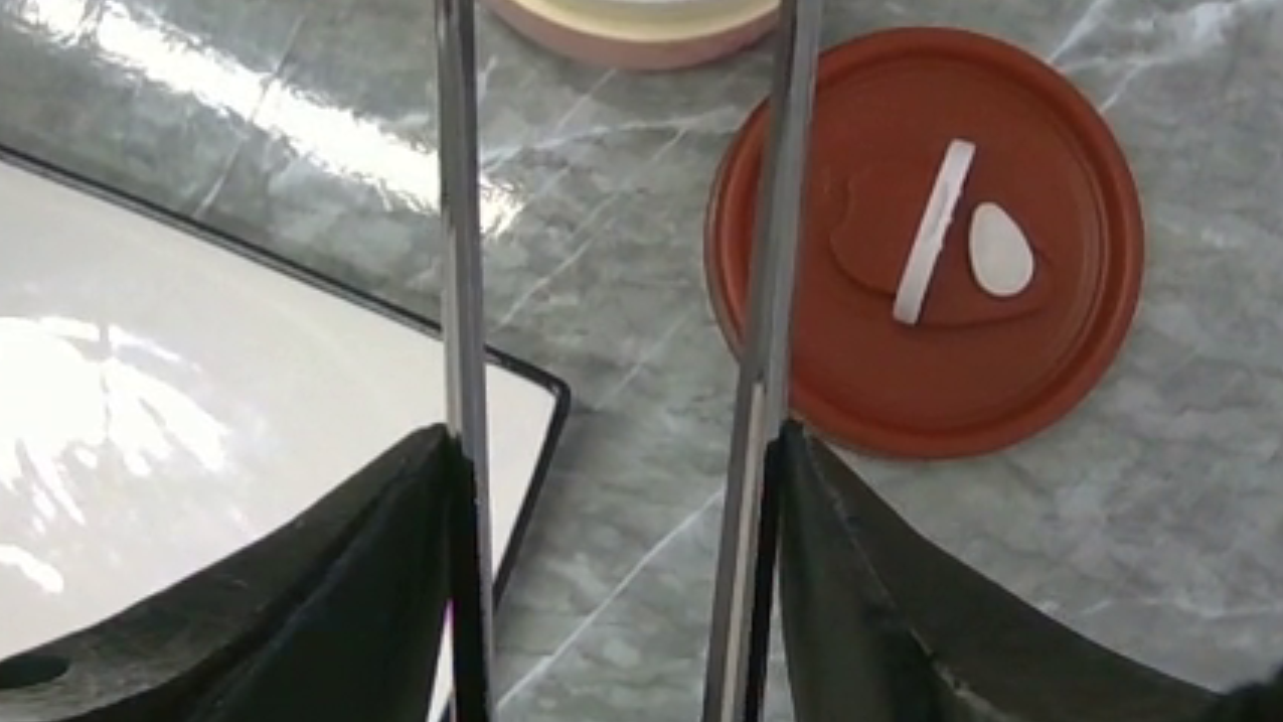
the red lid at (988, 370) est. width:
9 centimetres
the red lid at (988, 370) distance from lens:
31 centimetres
